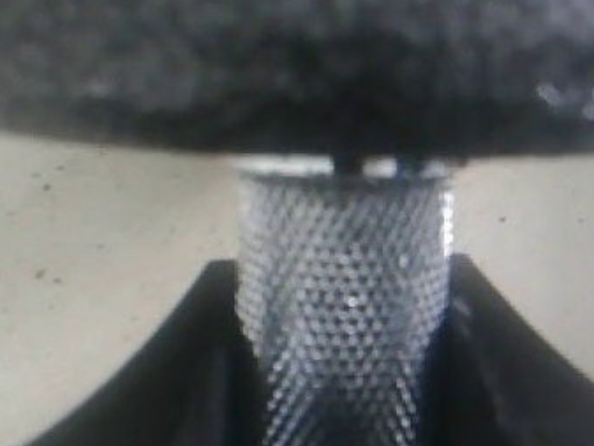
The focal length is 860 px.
The surface at (x=376, y=337) appears at a camera distance of 93 mm.
The surface at (x=13, y=341) and the surface at (x=76, y=175) sit about 31 mm from each other.
In camera coordinates, the surface at (x=252, y=344) has a depth of 99 mm.
By my estimate, the surface at (x=543, y=365) is 91 mm from the camera.
